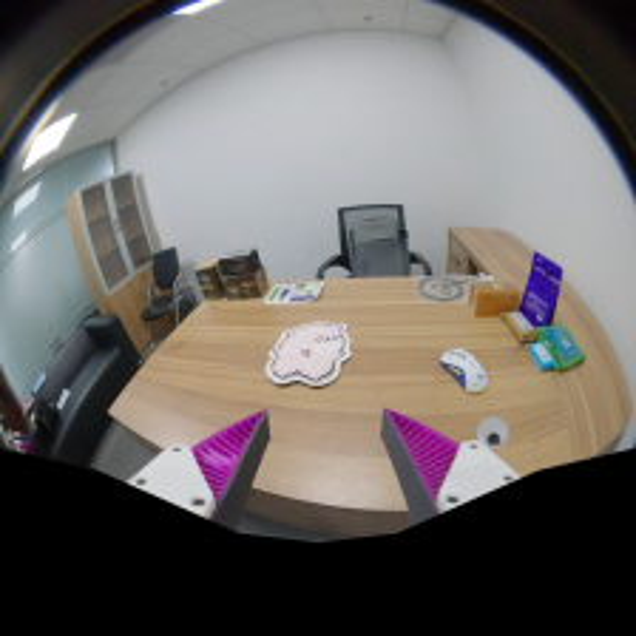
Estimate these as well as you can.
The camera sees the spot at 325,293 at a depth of 84 centimetres.
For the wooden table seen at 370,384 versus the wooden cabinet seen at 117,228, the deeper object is the wooden cabinet.
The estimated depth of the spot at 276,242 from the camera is 202 centimetres.
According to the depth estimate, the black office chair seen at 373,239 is 135 centimetres from the camera.
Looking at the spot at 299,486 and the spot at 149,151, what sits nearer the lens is the spot at 299,486.
